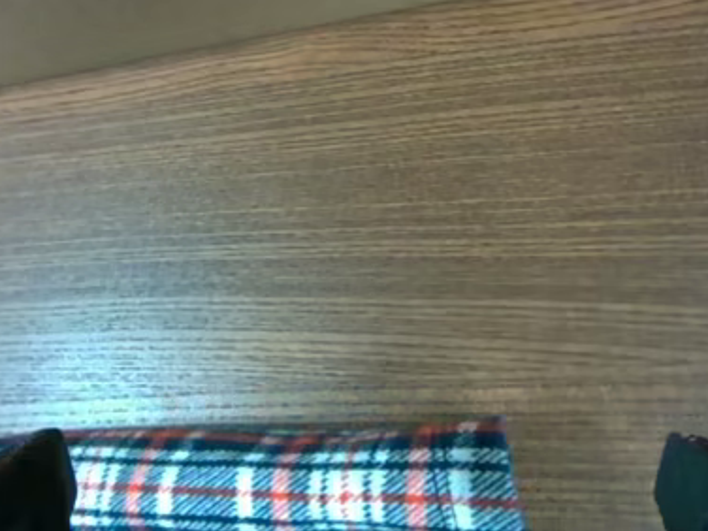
Question: From where this photo was taken, how far away is the spot at pixel (x=547, y=117)?
1) 208 millimetres 2) 119 millimetres 3) 68 millimetres 4) 364 millimetres
Answer: 1)

Question: Work out how far the spot at pixel (x=575, y=12) is from the camera's viewpoint.
1) 212 millimetres 2) 109 millimetres
Answer: 1)

Question: Compared with the spot at pixel (x=482, y=413), is the spot at pixel (x=324, y=31) closer to the camera?
1) Yes 2) No
Answer: 2)

Question: At what distance from the camera does the spot at pixel (x=358, y=356) appear?
1) 208 millimetres 2) 414 millimetres
Answer: 1)

Question: Tell me if the spot at pixel (x=262, y=187) is nearer to the camera than 380 millimetres.
1) Yes 2) No
Answer: 1)

